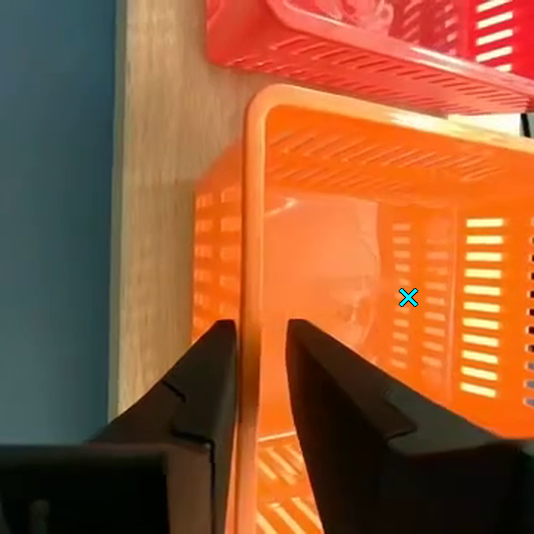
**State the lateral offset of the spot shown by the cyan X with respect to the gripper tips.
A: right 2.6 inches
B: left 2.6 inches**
A

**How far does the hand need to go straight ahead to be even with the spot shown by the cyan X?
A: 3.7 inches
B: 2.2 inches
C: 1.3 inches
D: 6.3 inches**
A

